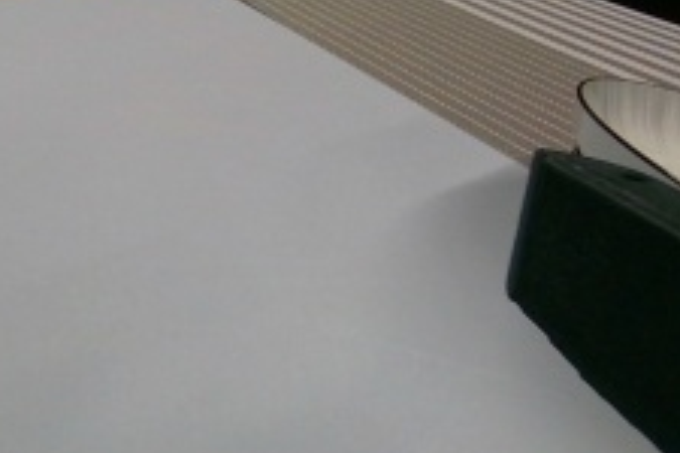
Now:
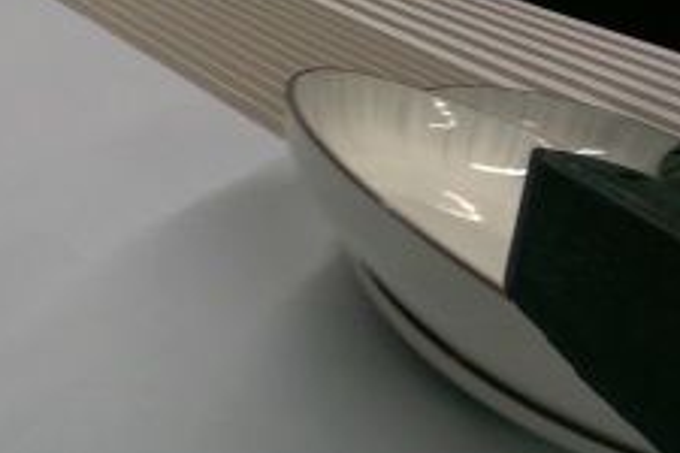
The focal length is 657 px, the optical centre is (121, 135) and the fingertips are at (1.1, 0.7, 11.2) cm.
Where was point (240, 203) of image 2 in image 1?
[451, 218]
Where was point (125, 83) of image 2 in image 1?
[331, 88]
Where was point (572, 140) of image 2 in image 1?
out of view
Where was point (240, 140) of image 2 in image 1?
[457, 153]
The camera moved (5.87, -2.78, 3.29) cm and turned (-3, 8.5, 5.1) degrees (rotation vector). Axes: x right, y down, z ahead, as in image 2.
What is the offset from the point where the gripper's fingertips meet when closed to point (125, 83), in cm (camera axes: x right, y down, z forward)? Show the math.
Same point in image 1: (331, 88)
Lens distortion: small
Corrected for the turn = (331, 88) rotated by (3, -8.5, -5.1) degrees = (222, 42)
Disparity in x = 222 - 125 = 97 px
Pixels from centre = 222 - 121 = 101 px
Depth = (focal length * move right - pixels from centre * move ahead) / disparity = (657 * 5.87 - 101 * 3.29) / 97 = (3856.59 - 332.29) / 97 = 3524.3 / 97 = 36.3 cm
Right of the camera = (x - centre x) * depth / focal length = (125 - 121) * 36.3 / 657 = 0.2 cm
Down from the camera = (y - centre y) * depth / focal length = (83 - 135) * 36.3 / 657 = -2.9 cm
From the fingertips = (right, down, depth) - fingertips = (0.2, -2.9, 36.3) - (1.1, 0.7, 11.2) = (-0.9, -3.6, 25.1) cm
Between the fingers? no
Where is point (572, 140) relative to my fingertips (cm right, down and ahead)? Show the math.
Same point in image 1: out of view, so can't triangulate
Depth ≈ 28.1 cm
Right of the camera ≈ 19.5 cm
Down from the camera ≈ 0.2 cm
From the fingertips = (right, down, depth) - fingertips = (19.5, 0.2, 28.1) - (1.1, 0.7, 11.2) = (18.4, -0.5, 16.9) cm
Between the fingers? no
